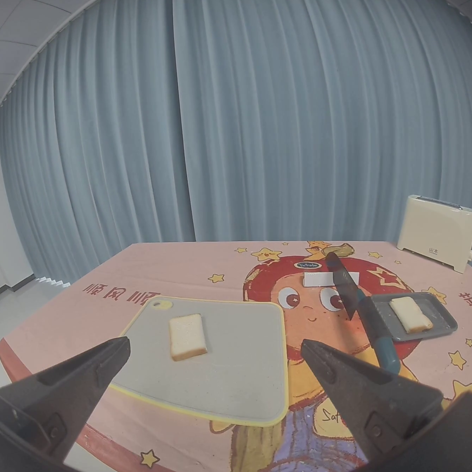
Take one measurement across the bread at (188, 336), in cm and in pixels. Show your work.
Real size ≈ 5.0 cm
Edge pixels: (170, 340), (204, 334)
Apparent size = √((204 − 170)² + (340 − 334)²) = 35 px
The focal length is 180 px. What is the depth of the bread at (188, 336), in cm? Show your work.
Distance = focal length × real size ÷ apparent size = 180 × 5.0 ÷ 35 = 25.7 cm
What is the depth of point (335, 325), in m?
0.240
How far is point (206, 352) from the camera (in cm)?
23.1
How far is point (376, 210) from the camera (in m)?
0.871
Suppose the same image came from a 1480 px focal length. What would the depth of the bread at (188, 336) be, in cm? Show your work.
Distance = focal length × real size ÷ apparent size = 1480 × 5.0 ÷ 35 = 211.4 cm
